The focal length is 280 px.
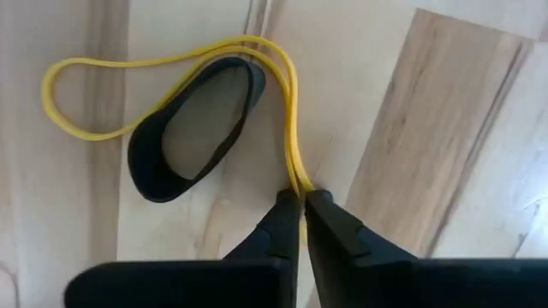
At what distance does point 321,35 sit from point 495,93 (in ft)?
0.192

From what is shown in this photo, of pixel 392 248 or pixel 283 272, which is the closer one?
pixel 283 272

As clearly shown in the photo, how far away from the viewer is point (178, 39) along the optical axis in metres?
0.083

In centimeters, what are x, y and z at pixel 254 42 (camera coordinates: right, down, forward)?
(-0.7, -3.4, 8.3)

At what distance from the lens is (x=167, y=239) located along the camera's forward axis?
4.30 inches

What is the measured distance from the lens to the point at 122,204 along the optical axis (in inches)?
4.10

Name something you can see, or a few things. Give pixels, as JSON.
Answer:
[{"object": "wide black rubber band", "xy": [197, 129]}]

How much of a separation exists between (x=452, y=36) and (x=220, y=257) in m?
0.112

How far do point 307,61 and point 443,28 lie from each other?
1.61 inches

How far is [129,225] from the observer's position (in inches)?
4.23

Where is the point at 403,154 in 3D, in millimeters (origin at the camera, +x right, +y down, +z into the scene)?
(43, 0, 95)

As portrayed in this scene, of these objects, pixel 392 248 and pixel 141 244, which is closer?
pixel 392 248

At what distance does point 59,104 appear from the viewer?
91 mm

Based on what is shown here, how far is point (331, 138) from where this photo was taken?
93mm

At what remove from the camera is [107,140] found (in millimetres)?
95

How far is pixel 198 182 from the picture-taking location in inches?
3.93

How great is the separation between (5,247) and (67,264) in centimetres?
2.4

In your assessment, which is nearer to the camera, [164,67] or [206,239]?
[164,67]
